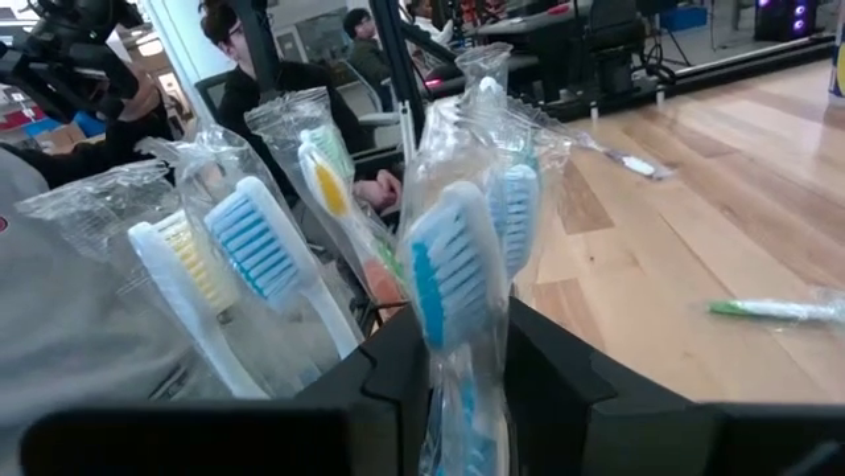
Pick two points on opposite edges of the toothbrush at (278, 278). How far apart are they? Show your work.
Actual size ≈ 1.6 cm
Edge pixels: (257, 294), (311, 255)
Apparent size = √((311 − 257)² + (294 − 255)²) = 67 px
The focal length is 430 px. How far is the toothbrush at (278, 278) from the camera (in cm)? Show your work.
Depth = focal length × actual size / apparent size = 430 × 1.6 / 67 = 10.3 cm
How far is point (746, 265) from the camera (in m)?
0.309
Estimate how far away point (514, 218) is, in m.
0.096
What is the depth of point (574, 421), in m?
0.062
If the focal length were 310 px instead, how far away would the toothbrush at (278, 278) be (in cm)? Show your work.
Depth = focal length × actual size / apparent size = 310 × 1.6 / 67 = 7.4 cm
